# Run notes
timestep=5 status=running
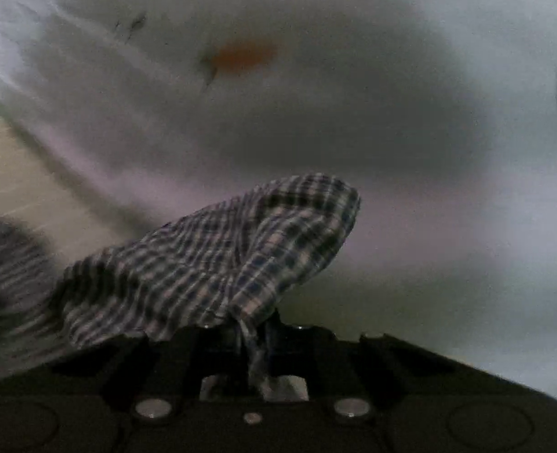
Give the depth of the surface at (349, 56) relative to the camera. Around 24.9cm.
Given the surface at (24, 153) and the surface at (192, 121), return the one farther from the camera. The surface at (24, 153), it's more distant.
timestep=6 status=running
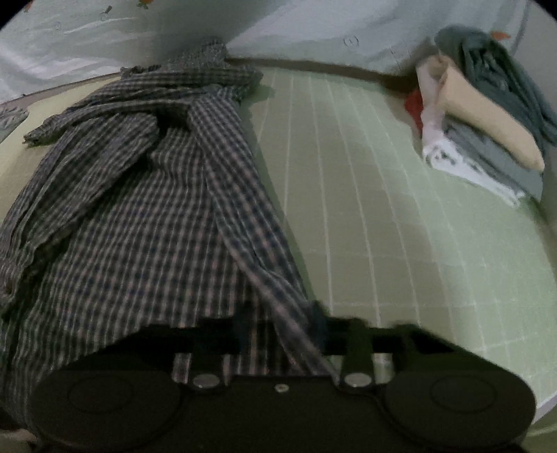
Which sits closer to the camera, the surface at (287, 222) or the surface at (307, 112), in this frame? That's the surface at (287, 222).
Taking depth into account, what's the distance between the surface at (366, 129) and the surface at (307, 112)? I'd say 9.7cm.
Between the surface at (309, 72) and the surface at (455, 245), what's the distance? ~45.2cm
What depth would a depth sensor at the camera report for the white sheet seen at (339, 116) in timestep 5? Estimated at 27.2cm.
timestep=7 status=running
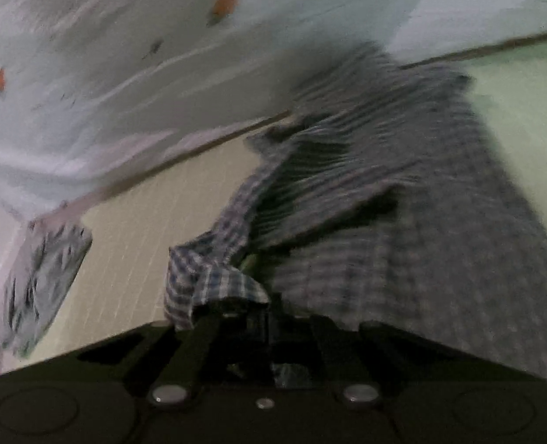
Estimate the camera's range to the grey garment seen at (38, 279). Its depth is about 51.5cm.
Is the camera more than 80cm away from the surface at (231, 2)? No
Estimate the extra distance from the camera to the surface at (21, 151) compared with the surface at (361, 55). Around 14.2cm deeper.
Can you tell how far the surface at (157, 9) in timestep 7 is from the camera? 34.0cm.
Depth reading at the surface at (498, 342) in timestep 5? Its depth is about 28.1cm.
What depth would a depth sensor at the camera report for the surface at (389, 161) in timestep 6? 32.6cm, roughly.
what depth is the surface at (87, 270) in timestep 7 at Looks like 56.1cm.
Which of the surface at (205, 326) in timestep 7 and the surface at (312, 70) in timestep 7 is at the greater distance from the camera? The surface at (312, 70) in timestep 7.
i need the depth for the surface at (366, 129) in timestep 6 Somewhere near 36.9cm.
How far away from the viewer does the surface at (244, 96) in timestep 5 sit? Roughly 28.5cm.
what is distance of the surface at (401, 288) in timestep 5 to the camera About 30.1cm from the camera.
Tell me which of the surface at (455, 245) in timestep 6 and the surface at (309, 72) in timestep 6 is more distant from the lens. It's the surface at (309, 72) in timestep 6.
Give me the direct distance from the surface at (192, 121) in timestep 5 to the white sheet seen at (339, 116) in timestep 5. roughly 13.8cm
